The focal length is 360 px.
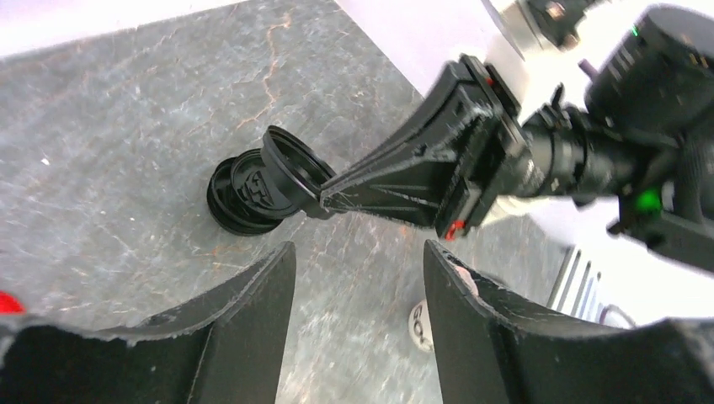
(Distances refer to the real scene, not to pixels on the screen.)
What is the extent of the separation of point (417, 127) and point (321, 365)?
29.7 cm

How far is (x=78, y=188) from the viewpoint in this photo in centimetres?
36.1

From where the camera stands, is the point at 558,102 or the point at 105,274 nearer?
the point at 558,102

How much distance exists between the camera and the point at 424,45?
67.6cm

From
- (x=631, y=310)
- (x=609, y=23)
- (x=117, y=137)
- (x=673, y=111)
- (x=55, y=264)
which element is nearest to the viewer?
(x=673, y=111)

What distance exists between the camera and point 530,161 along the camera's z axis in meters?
0.218

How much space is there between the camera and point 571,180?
230 millimetres

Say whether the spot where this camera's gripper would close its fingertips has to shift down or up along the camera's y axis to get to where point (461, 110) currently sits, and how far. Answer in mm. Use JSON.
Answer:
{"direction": "up", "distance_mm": 68}

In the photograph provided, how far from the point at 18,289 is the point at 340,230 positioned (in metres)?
0.321

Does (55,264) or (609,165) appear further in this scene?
(55,264)

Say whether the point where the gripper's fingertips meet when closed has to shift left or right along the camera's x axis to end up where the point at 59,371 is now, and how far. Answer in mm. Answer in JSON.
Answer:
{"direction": "left", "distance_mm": 30}

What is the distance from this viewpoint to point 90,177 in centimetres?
37.0

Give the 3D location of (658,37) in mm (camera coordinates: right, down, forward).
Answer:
(146, -82, 179)

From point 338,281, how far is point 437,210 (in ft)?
0.783

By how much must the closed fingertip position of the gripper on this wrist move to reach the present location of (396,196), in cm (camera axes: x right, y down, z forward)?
(2.5, -2.3, 9.5)

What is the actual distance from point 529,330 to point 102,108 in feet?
1.596

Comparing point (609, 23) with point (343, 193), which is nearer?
point (343, 193)

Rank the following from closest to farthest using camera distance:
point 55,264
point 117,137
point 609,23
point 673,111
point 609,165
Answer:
1. point 673,111
2. point 609,165
3. point 55,264
4. point 117,137
5. point 609,23

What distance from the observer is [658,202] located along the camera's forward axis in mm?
220

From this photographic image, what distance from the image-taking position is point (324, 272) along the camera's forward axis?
0.447m

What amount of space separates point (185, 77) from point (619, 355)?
533 millimetres

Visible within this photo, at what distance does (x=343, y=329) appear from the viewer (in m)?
0.428

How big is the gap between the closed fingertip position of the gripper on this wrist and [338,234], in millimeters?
332

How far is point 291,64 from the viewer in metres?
0.568

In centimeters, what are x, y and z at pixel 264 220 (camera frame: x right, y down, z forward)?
(-10.6, 1.9, 39.4)

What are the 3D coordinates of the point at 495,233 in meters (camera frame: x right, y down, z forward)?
(0.229, 0.053, 0.626)

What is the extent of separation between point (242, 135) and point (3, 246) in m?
0.256
